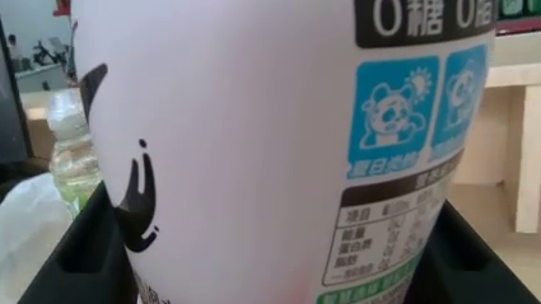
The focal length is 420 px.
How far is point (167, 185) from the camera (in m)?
0.063
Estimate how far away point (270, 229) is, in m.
0.063
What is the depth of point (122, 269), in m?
0.086
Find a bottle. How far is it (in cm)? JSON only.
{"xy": [256, 139], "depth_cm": 5.6}
